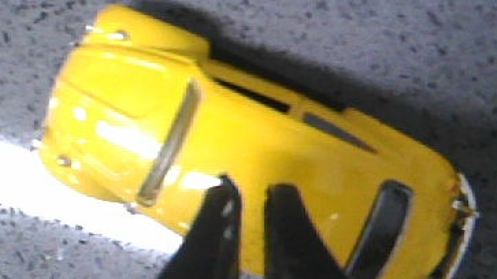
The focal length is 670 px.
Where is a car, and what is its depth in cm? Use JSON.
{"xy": [149, 119], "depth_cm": 15.6}
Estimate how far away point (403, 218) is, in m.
0.148
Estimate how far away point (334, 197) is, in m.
0.144
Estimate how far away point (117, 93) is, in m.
0.161
